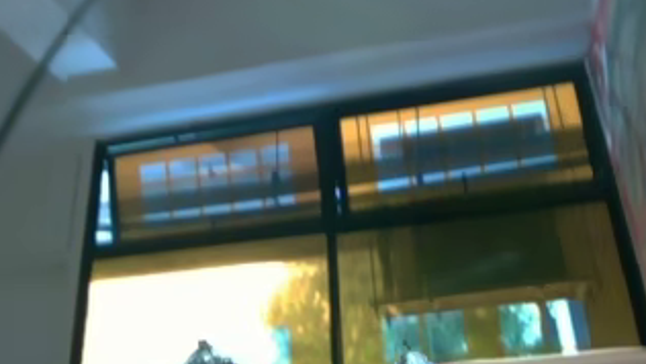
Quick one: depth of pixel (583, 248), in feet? 9.5
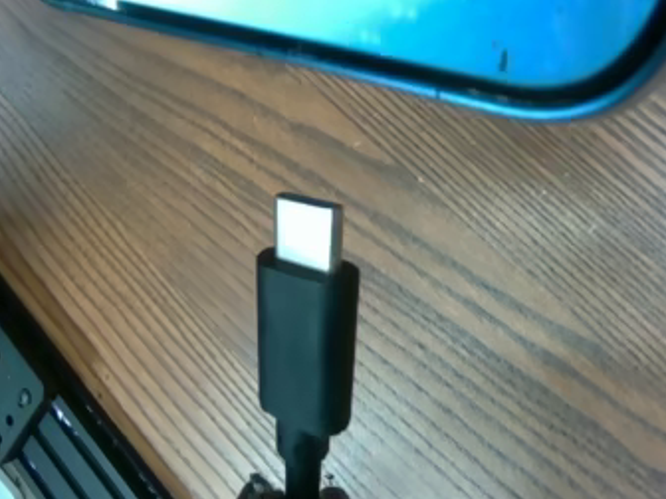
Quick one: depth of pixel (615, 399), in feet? 0.8
